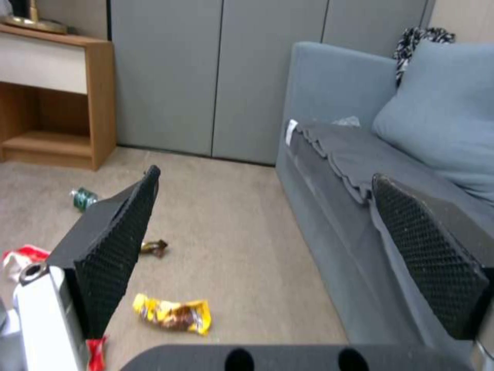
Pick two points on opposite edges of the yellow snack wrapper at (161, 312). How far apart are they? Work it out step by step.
True span ≈ 18.6 cm
Edge pixels: (134, 310), (211, 318)
Span in pixels = √((211 - 134)² + (318 - 310)²) = 77 px
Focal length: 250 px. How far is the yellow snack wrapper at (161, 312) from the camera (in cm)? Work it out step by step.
Distance from the camera = focal length · true span / span in pixels = 250 · 18.6 / 77 = 60.4 cm
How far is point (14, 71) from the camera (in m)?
1.01
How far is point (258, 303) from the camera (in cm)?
70.4
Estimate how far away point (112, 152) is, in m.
1.37
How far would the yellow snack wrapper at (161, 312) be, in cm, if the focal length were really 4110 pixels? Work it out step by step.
Distance from the camera = focal length · true span / span in pixels = 4110 · 18.6 / 77 = 992.8 cm
